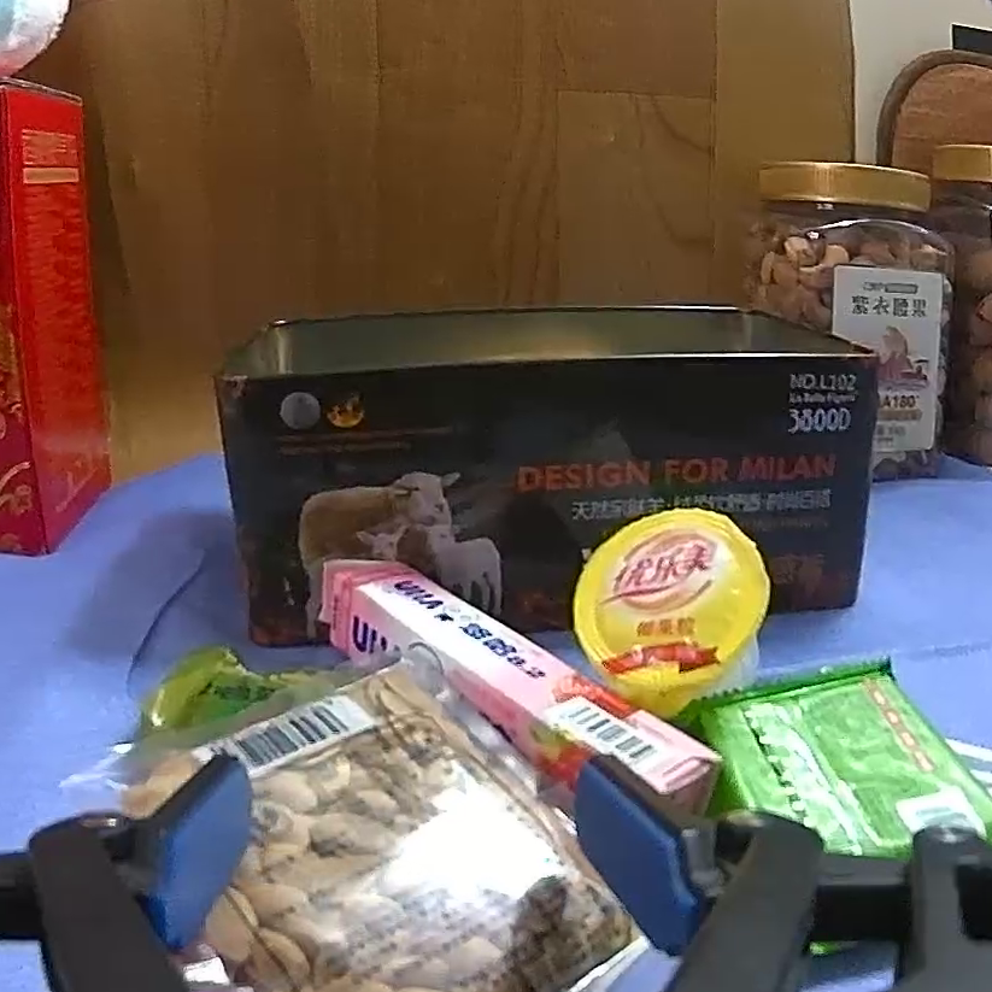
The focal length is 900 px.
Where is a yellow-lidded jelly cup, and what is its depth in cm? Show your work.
Pixel: (673, 608)
Edge pixels: (586, 656), (763, 560)
Span in pixels = √((763 - 586)² + (656 - 560)²) = 201 px
Real span ≈ 4.7 cm
Depth = focal length × real span / span in pixels = 900 × 4.7 / 201 = 21.0 cm
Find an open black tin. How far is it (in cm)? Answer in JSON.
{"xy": [550, 461], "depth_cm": 25.1}
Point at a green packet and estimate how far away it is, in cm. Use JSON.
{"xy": [838, 764], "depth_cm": 17.3}
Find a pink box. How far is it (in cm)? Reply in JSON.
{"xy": [502, 691], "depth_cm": 20.0}
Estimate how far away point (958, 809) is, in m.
0.158
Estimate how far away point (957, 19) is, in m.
0.389
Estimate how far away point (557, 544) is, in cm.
26.1
